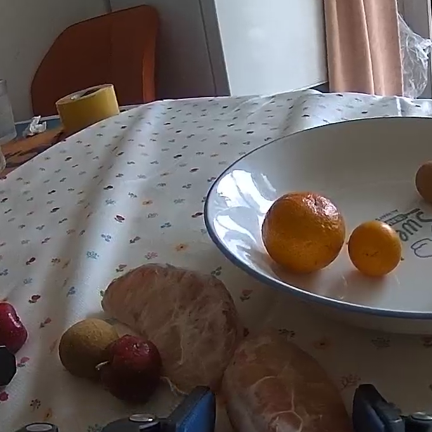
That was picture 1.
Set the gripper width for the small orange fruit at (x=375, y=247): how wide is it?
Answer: 26mm
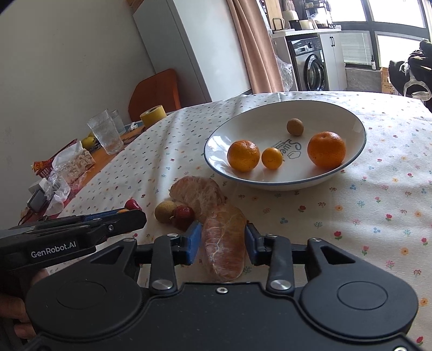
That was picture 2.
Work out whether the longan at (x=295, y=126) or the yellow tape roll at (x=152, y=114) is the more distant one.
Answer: the yellow tape roll
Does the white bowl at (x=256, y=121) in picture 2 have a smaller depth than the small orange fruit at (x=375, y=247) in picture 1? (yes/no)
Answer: no
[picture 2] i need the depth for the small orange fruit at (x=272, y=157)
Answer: 223mm
